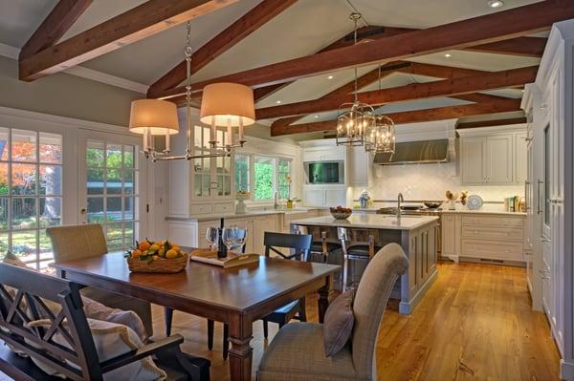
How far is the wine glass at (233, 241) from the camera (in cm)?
249.6
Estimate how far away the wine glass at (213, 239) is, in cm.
260.7
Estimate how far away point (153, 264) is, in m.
2.19
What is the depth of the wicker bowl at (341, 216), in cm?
448.0
